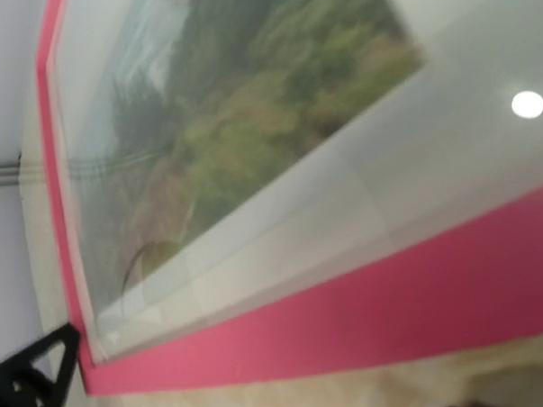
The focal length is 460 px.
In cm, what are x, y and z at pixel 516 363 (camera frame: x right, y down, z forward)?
(4.9, 3.2, 8.3)

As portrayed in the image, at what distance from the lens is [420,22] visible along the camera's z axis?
0.089 m

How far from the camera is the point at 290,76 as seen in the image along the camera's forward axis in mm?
123

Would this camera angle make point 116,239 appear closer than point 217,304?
No

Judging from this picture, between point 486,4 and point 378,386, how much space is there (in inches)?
3.69

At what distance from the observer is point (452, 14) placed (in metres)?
0.084

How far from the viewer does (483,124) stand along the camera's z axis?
8.1 cm

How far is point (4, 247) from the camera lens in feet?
2.561

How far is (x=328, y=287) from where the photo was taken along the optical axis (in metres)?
0.114

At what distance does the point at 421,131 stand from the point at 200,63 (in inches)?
3.88

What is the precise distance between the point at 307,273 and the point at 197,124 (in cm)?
7.5

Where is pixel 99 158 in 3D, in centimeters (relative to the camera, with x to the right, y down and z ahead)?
(-10.9, -2.9, 28.0)

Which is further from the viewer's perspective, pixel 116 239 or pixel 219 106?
pixel 116 239

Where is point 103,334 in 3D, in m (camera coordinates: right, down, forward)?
(-0.121, 0.094, 0.312)

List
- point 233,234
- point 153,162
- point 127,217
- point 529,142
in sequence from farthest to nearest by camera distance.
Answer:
point 127,217 → point 153,162 → point 233,234 → point 529,142

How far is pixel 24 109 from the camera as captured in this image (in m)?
0.695

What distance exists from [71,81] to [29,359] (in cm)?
21.9

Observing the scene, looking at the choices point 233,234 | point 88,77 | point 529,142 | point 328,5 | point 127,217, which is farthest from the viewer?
point 88,77

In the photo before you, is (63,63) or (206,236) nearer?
(206,236)

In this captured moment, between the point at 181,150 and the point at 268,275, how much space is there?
2.72 inches

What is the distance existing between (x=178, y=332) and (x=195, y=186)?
0.071m

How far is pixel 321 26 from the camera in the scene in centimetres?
11.2

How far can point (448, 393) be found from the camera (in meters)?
0.096
